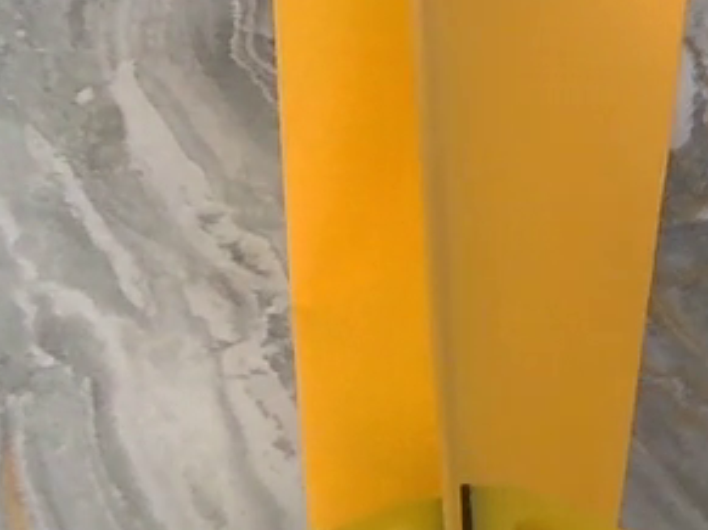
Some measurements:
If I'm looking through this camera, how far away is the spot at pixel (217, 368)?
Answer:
5.3 inches.
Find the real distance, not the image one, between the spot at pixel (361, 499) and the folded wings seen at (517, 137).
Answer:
2.2 inches.
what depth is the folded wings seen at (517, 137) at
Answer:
5.4 inches.
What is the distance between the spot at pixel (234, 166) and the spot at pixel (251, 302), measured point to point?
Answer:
0.8 inches.
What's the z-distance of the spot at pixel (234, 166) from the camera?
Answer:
5.7 inches.
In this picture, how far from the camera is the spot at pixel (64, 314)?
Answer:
5.3 inches.
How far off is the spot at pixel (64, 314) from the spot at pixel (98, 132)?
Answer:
1.1 inches.
